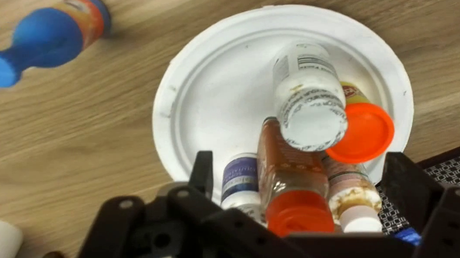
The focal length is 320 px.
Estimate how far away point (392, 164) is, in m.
0.150
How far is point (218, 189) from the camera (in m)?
0.317
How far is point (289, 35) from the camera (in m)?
0.240
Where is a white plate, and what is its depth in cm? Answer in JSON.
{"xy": [220, 90], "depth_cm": 27.1}
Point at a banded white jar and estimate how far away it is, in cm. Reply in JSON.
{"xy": [309, 94], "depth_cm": 18.6}
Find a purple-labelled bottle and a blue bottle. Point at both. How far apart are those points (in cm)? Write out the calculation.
Purple-labelled bottle: pixel (240, 177), depth ≈ 27.2 cm
Blue bottle: pixel (51, 38), depth ≈ 17.3 cm
Difference across the image ≈ 14.0 cm
Depth difference = 27.2 - 17.3 = 9.9 cm
Distance = √(difference across the image² + depth difference²) = √(14.0² + 9.9²) = 17.1 cm
